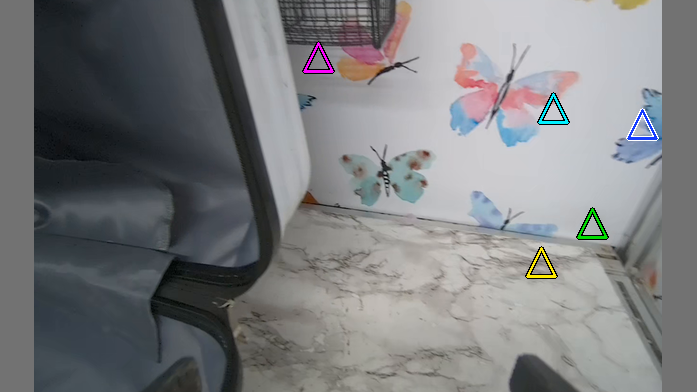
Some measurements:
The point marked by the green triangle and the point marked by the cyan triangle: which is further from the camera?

point marked by the green triangle

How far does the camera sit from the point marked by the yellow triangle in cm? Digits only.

44

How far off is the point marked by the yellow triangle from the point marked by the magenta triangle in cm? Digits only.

41

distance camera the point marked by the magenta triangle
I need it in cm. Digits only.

45

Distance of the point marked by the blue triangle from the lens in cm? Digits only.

40

